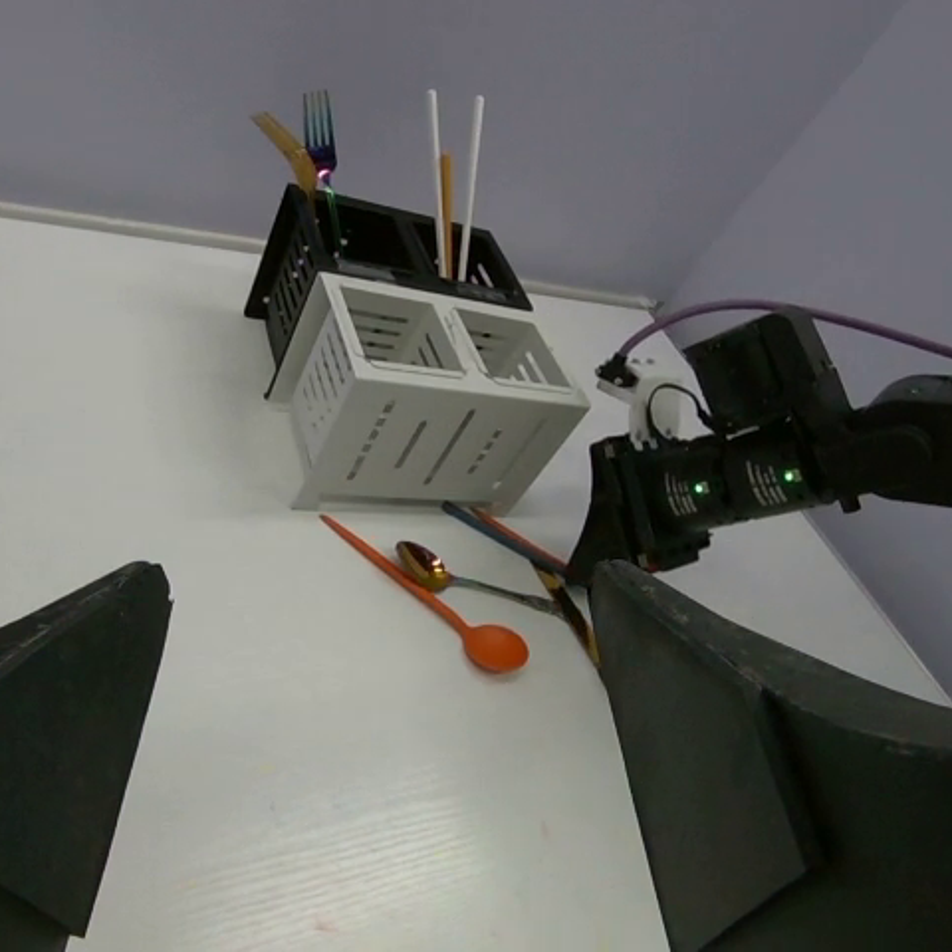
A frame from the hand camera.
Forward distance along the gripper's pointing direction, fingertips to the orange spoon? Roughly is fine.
17 centimeters

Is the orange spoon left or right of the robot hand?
Right

